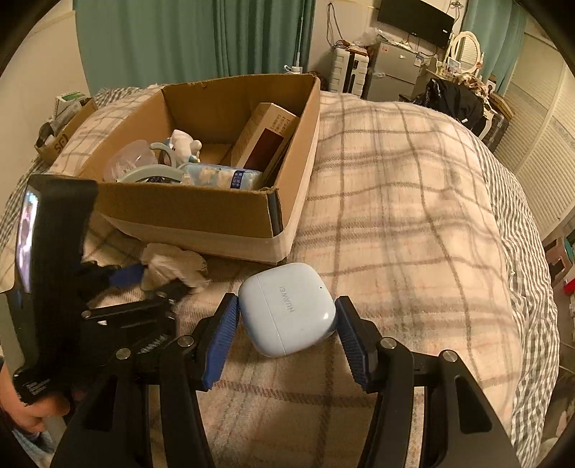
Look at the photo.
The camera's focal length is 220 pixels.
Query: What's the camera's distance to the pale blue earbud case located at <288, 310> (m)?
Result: 0.105 metres
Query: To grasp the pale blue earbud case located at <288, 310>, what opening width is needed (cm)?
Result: 4.6 centimetres
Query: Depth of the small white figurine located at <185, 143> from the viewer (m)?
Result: 0.239 metres
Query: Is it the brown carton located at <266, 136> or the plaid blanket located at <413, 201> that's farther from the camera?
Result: the plaid blanket
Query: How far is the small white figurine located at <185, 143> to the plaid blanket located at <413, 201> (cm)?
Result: 27.2 centimetres
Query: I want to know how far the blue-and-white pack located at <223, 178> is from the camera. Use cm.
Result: 15.6 centimetres
